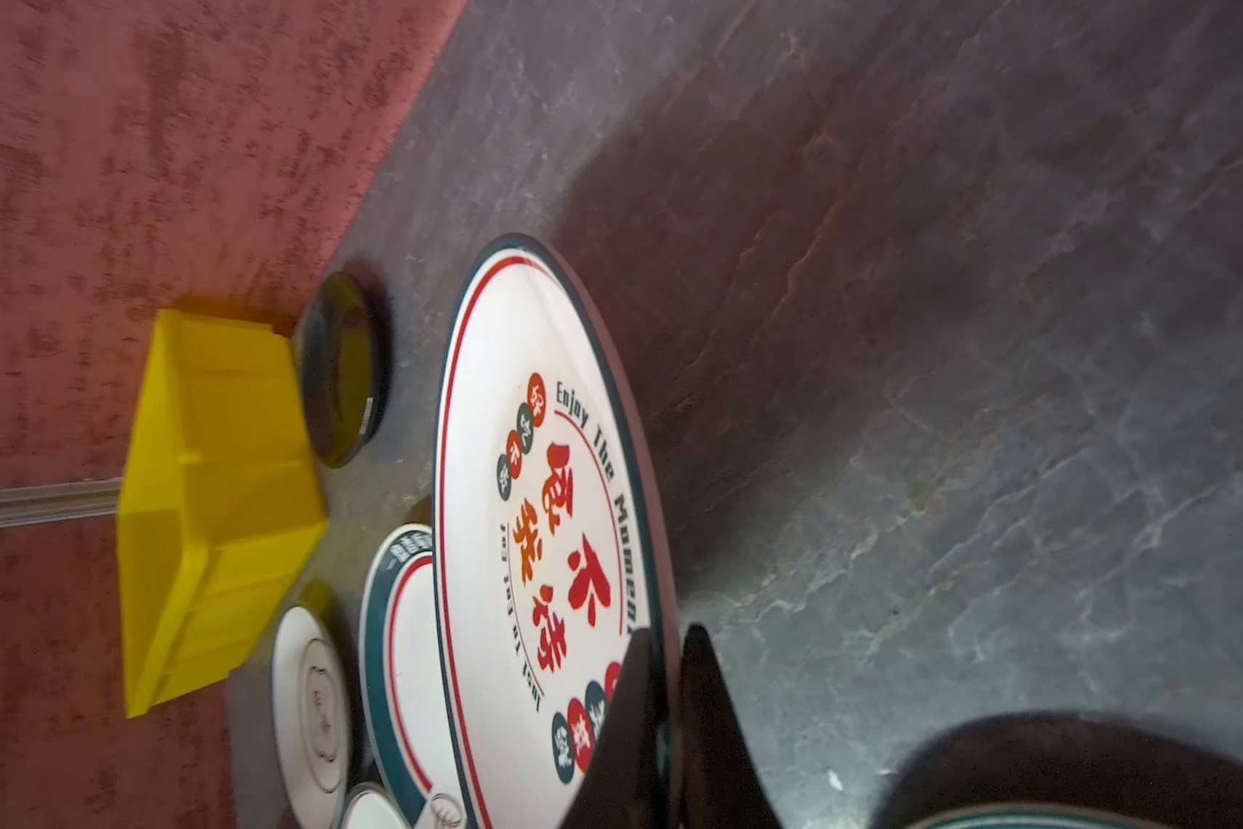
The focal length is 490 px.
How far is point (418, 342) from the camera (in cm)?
35.5
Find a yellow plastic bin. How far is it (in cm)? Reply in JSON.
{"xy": [220, 514], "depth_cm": 39.0}
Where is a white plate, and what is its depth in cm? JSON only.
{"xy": [308, 696], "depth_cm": 45.6}
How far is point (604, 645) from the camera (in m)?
0.140
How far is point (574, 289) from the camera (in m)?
0.115
